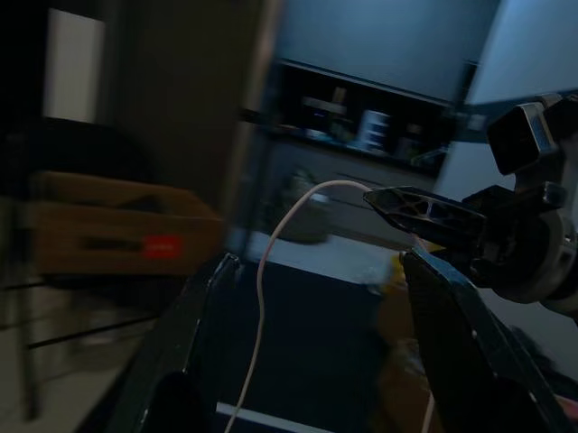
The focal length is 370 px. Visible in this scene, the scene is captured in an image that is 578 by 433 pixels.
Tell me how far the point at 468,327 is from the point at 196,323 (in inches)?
2.17

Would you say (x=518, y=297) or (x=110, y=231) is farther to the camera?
(x=110, y=231)

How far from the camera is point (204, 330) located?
76mm

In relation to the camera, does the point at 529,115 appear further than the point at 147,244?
No

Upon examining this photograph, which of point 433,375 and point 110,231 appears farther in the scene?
point 110,231

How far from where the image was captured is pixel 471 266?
22.0 cm

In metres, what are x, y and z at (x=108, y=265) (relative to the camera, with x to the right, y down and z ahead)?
(-0.480, 0.132, 0.945)

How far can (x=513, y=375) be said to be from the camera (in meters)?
0.07

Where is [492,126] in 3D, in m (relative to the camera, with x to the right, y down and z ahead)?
(0.143, -0.063, 0.260)

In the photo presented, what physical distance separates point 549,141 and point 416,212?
96 mm

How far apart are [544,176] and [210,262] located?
21.3 centimetres

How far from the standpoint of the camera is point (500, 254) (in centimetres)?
21.5

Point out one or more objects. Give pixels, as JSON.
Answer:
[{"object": "cable", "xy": [262, 265]}]

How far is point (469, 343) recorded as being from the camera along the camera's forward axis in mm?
73

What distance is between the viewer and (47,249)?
88.1 cm

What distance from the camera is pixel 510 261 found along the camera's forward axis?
0.704 ft

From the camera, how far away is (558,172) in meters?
0.22

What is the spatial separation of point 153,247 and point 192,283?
95.0cm
